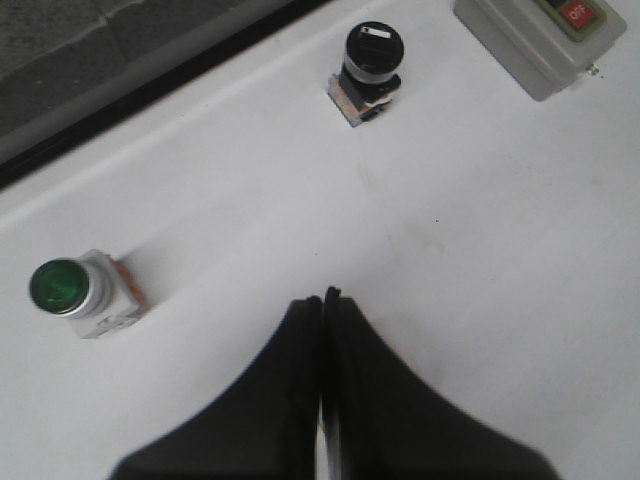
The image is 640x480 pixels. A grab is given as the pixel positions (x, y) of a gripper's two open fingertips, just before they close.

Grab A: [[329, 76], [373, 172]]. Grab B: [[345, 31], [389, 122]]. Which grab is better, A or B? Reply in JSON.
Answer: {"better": "B", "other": "finger_hits_object"}

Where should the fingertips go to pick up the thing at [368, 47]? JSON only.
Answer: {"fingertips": [[322, 59], [415, 93]]}

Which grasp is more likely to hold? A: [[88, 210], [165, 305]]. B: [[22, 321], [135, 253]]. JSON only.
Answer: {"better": "B", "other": "slips"}

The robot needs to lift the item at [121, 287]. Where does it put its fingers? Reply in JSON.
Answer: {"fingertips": [[34, 321], [129, 263]]}

